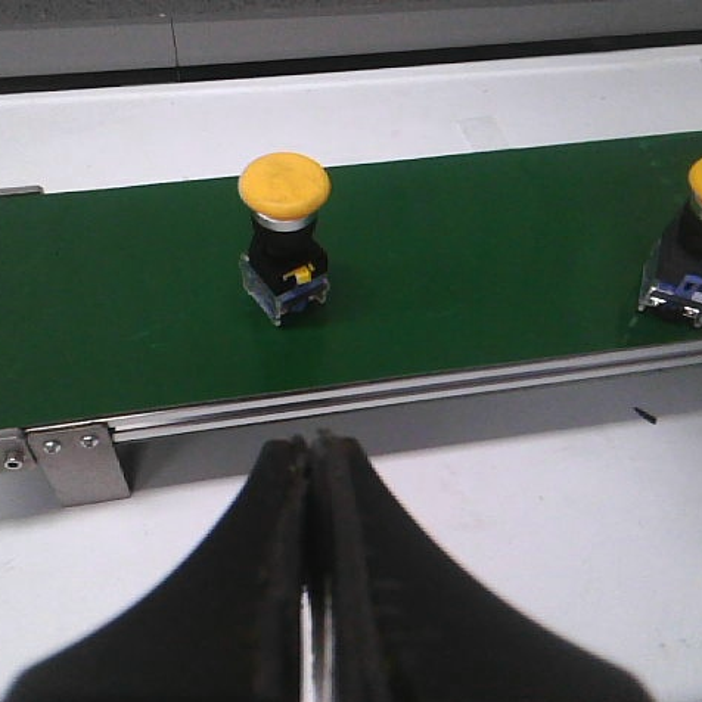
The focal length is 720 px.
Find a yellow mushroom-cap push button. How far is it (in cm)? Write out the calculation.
Pixel: (283, 185)
Edge pixels: (285, 152), (285, 313)
Apparent span = 313 - 152 = 161 px
Physical span: about 7.3 cm
Distance = focal length * physical span / apparent span = 720 * 7.3 / 161 = 32.6 cm
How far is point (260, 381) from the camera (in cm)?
32.4
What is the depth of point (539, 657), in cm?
6.2
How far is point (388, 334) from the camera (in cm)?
34.2
